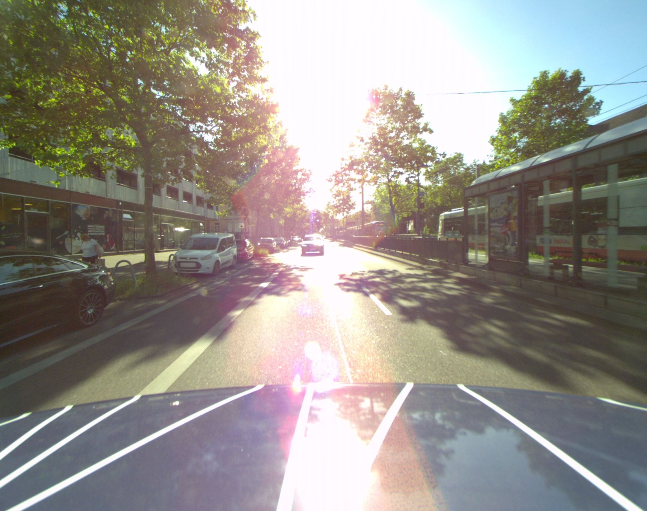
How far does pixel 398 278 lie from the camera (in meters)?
11.0

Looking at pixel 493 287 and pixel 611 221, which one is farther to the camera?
pixel 493 287

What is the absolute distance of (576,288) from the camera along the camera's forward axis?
5.78 metres

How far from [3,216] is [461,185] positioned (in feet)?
181

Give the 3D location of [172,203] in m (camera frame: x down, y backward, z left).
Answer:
(-5.84, -31.67, 16.95)

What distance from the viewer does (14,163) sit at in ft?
47.5

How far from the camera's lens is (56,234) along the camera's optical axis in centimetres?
1491

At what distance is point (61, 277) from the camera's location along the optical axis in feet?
15.5

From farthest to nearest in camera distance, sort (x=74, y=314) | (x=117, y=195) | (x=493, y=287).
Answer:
(x=117, y=195) > (x=493, y=287) > (x=74, y=314)

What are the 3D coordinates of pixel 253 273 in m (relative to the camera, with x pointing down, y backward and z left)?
(0.83, -13.37, 3.25)

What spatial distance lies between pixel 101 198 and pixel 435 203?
6344 centimetres

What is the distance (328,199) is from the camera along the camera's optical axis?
193 feet

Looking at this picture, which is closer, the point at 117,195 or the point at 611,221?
the point at 611,221

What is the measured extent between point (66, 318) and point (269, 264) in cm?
1281

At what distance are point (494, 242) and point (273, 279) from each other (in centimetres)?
765

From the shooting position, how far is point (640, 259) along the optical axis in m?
11.0

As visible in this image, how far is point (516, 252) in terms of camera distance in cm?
736

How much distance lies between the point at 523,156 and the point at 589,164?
2128 cm

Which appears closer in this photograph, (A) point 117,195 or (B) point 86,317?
(B) point 86,317

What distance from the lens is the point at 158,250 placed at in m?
24.2

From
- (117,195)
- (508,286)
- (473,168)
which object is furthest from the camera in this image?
(473,168)

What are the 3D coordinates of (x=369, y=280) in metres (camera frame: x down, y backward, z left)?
(0.88, -10.63, -1.65)

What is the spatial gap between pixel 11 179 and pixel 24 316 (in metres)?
16.9
